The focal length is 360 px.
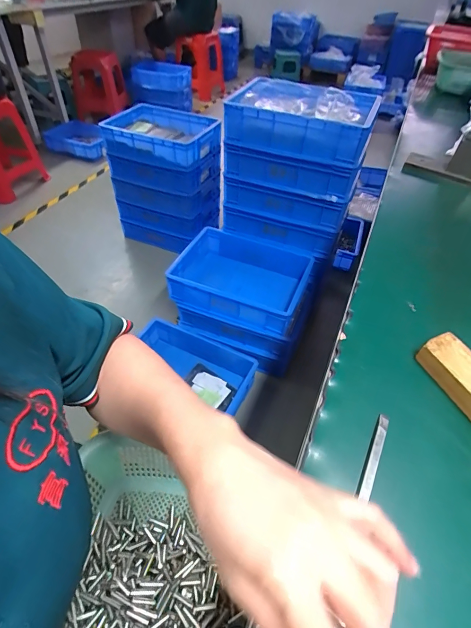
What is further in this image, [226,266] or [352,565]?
[226,266]

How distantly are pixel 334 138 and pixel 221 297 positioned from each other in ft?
1.70

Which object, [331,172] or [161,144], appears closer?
[331,172]

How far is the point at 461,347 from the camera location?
350 millimetres

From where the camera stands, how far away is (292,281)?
1.23 m

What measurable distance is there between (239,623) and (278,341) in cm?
81.6

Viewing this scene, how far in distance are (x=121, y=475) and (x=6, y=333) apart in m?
0.27

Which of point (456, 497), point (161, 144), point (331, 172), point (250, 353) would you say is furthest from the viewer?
point (161, 144)

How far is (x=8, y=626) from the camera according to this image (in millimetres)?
175

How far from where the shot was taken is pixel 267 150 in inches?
40.70

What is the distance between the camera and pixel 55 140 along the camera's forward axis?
2.23 metres

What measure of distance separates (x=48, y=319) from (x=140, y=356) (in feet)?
0.29

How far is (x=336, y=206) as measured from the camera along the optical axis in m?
1.06

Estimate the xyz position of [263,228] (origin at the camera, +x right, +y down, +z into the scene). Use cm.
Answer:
(9.4, -29.0, 120.9)

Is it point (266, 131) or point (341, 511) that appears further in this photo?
point (266, 131)

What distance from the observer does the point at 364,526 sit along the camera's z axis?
20.0 centimetres

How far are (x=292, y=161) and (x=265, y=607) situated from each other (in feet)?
3.43

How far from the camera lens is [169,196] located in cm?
150.2

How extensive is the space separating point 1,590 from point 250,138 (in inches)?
42.74

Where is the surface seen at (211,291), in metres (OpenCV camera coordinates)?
(-0.072, -0.066, 1.053)

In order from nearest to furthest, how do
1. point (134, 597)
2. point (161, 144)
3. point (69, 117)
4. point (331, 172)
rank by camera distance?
point (134, 597) → point (331, 172) → point (161, 144) → point (69, 117)

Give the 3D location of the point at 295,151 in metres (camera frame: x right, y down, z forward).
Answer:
(0.169, -0.455, 1.002)

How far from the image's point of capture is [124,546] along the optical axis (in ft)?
1.17
